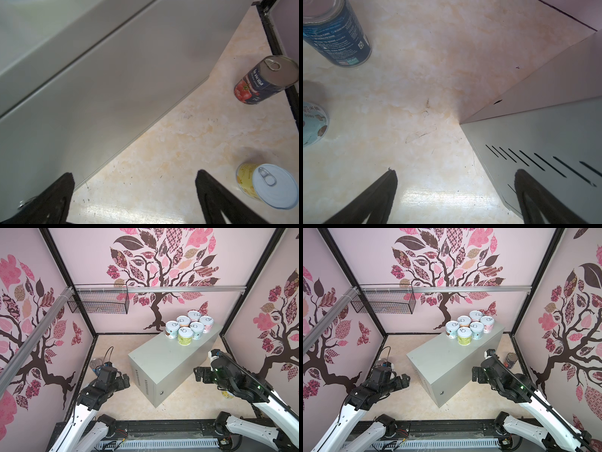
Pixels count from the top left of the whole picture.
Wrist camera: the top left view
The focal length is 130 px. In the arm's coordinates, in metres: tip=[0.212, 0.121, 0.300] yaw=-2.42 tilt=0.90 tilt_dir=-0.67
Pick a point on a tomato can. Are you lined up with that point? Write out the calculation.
Tomato can: pixel (265, 80)
Going straight down, the gripper lands at: (155, 167)
Offset right in the image ≈ 0.256 m
Offset up in the image ≈ 0.161 m
Image right, in the arm's axes = (cos(yaw), sin(yaw)) = (cos(-2.42), sin(-2.42)) = (-0.751, -0.661)
Image up, in the arm's axes = (-sin(yaw), cos(yaw)) = (0.661, -0.751)
Move = offset right · image right + offset up · image up = 0.256 · (-0.751, -0.661) + 0.161 · (0.661, -0.751) = (-0.086, -0.290) m
Goal = tip + move = (0.212, 0.121) + (-0.086, -0.290) = (0.126, -0.169) m
Distance to move = √((-0.086)² + (-0.290)²) = 0.302 m
Lined up (within 0.02 m)? 0.302 ≥ 0.02, so no
